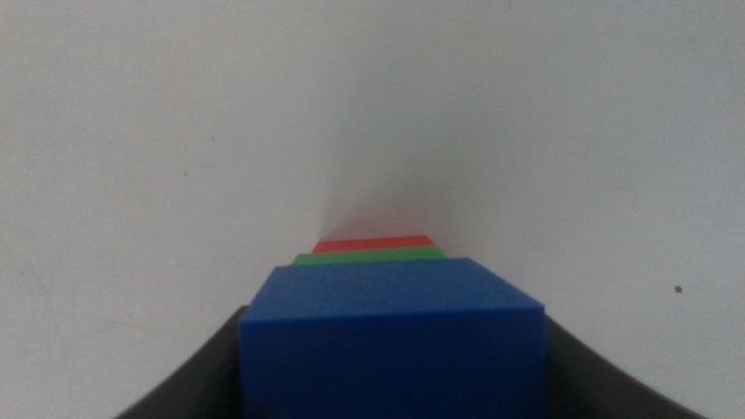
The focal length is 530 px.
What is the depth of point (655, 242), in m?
0.244
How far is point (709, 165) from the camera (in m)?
0.243
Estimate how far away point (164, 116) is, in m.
0.238
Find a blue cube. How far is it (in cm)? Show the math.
Location: (384, 339)
Edges: (240, 338), (545, 338)
Span in the image = 545 − 240 = 305 px
True span ≈ 5.6 cm
Distance from the camera = focal length × true span / span in the image = 530 × 5.6 / 305 = 9.7 cm
